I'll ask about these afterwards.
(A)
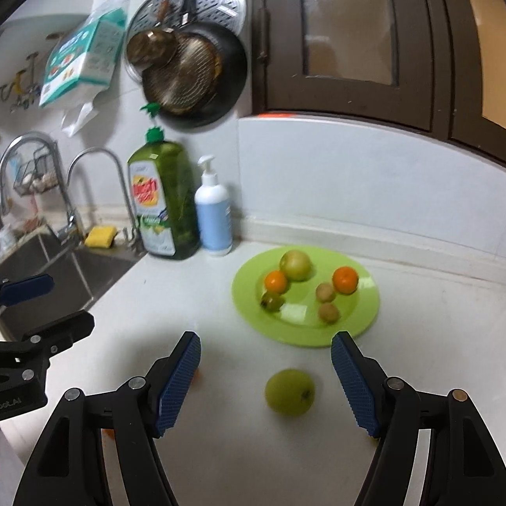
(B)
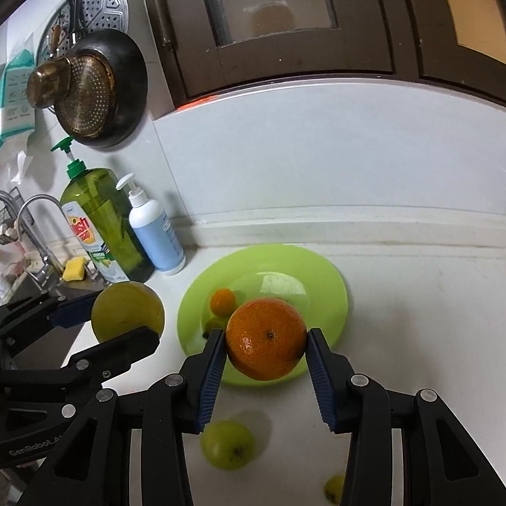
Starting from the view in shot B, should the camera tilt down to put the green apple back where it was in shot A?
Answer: Yes
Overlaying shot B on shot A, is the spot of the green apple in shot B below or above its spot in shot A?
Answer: Below
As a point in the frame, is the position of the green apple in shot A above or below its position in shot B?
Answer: Above
